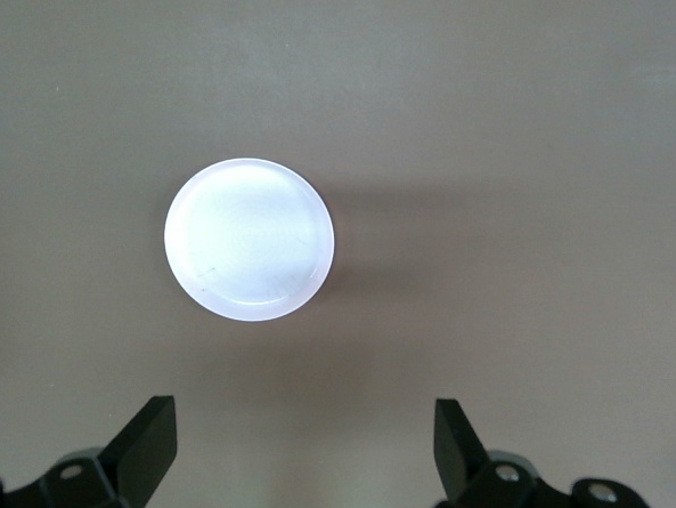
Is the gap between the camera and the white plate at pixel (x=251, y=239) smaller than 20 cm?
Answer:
no
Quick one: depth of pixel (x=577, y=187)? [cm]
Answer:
Close to 50.3 cm.
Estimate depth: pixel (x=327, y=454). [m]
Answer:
0.588 m, roughly.
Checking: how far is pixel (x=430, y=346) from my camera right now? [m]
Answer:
About 0.549 m.
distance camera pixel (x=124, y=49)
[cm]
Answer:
The camera is 44.4 cm from pixel (x=124, y=49).
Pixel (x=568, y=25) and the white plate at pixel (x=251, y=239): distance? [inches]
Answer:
Somewhere around 16.1 in.
